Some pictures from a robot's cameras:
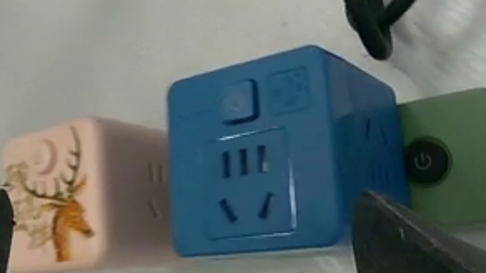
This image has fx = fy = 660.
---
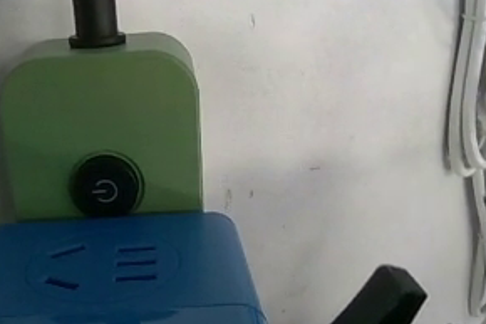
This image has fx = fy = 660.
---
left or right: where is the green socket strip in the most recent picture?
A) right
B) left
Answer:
B)
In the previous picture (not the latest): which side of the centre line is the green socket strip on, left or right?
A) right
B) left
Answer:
A)
